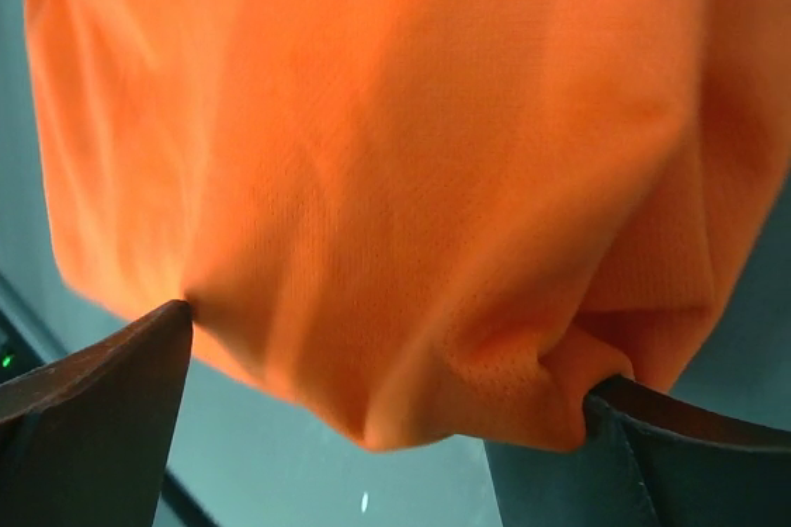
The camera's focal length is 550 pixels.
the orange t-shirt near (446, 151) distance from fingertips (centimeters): 7
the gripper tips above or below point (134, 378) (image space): above
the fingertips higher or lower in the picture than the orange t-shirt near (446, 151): lower
